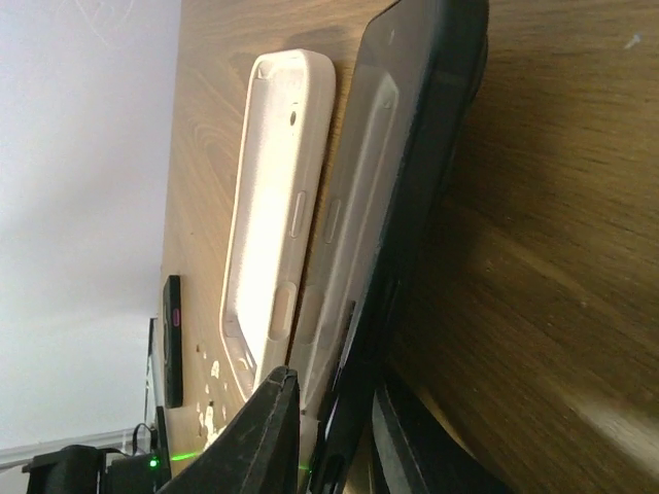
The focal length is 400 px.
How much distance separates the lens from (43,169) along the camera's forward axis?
0.602 meters

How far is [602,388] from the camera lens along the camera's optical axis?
0.063m

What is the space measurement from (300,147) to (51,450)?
0.987 meters

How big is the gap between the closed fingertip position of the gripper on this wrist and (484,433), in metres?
0.034

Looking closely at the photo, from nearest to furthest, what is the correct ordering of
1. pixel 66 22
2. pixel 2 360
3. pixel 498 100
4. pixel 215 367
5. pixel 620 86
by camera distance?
pixel 620 86 → pixel 498 100 → pixel 215 367 → pixel 66 22 → pixel 2 360

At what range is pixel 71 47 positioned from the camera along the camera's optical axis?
555 millimetres

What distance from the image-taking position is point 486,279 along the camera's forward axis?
8.4 centimetres

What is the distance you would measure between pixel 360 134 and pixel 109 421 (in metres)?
0.980

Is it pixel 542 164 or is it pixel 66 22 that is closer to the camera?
pixel 542 164

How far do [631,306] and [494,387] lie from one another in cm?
3.1

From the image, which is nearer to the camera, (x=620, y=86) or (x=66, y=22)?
(x=620, y=86)

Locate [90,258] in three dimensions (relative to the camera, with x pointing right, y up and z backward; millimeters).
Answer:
(-414, -18, -687)

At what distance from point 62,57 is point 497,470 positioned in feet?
2.296

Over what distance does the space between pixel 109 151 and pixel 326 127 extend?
1.990 feet

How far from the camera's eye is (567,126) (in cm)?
6.9

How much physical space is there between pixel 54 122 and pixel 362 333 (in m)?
0.685

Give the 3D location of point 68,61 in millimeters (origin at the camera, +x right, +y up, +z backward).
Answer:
(-369, 264, -560)

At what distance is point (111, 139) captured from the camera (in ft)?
2.042

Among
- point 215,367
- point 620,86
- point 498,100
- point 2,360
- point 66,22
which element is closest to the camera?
point 620,86

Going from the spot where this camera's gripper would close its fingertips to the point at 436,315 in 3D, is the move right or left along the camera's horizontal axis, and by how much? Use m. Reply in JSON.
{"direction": "right", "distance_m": 0.025}

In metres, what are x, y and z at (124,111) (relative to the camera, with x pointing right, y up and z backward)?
(-0.318, 0.210, -0.614)

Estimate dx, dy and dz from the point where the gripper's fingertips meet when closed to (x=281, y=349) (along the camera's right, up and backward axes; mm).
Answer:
(-21, -10, -75)

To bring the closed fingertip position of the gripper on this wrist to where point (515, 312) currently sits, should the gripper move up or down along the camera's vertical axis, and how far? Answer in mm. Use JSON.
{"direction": "up", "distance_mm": 21}

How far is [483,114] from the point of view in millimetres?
86

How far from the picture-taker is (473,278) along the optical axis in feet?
0.286

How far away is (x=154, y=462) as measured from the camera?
0.528 meters
